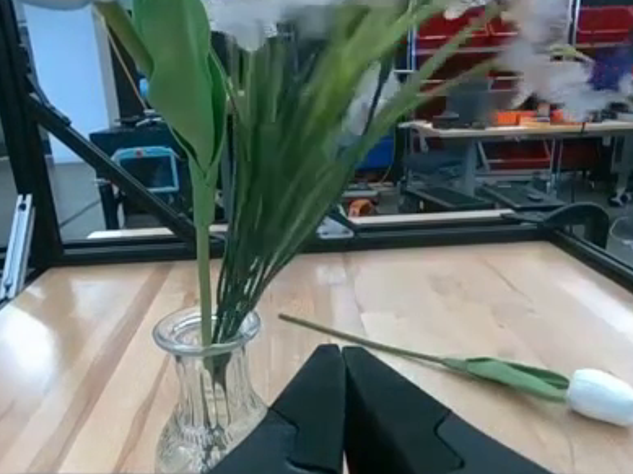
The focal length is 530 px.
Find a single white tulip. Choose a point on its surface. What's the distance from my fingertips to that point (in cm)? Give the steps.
Where the fingertips would meet: at (341, 362), depth ≈ 10.9 cm
Single white tulip: at (602, 396), depth ≈ 36.4 cm
Ahead = object depth − fingertip depth = 36.4 − 10.9 = 25.5 cm
Right of the fingertips ≈ 20.8 cm
Down from the fingertips ≈ 6.8 cm
Total distance = √(ahead² + right² + down²) = √(25.5² + 20.8² + 6.8²) = 33.6 cm
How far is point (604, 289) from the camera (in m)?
0.583
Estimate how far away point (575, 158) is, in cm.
351.3
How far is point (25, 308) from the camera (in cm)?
61.6
